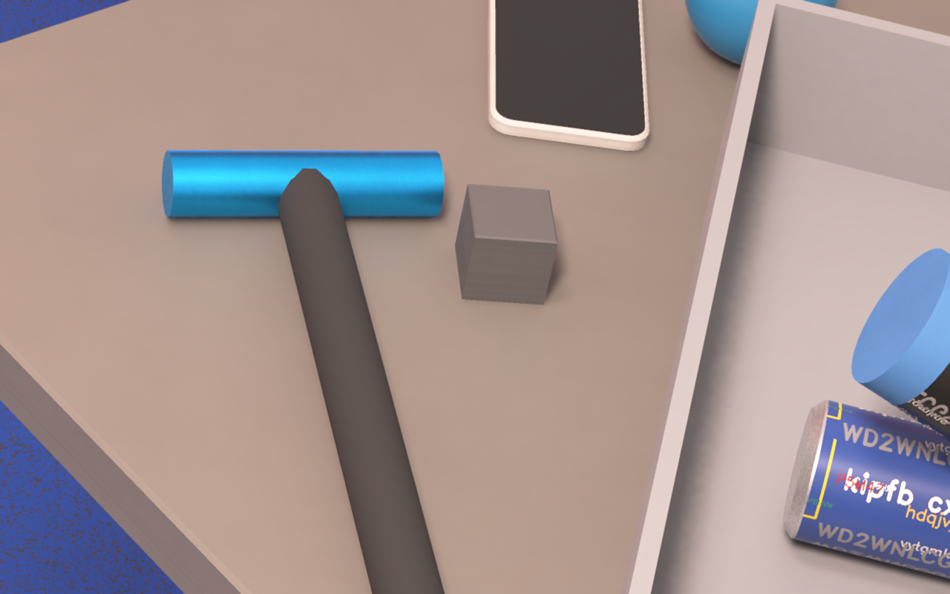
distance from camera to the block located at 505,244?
1.36m
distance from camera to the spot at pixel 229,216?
1.39m
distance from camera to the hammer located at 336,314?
1.32m
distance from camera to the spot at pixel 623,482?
1.31m
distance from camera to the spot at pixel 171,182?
1.38m
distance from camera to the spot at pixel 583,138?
1.47m
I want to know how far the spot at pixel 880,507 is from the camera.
1.27m
